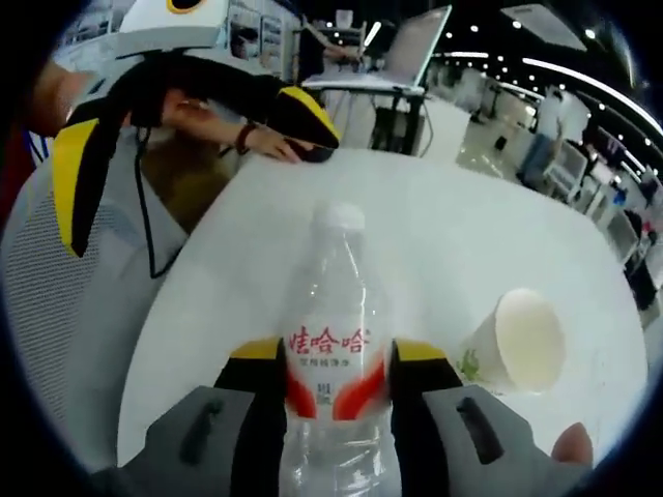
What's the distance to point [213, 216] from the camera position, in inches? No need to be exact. It's about 10 in away.
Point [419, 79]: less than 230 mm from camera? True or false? false
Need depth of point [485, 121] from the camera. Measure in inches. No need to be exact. 145 in.
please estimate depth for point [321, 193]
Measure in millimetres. It's about 299 mm away.
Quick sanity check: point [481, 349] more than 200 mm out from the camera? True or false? false
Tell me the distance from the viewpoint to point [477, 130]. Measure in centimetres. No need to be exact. About 375 cm.
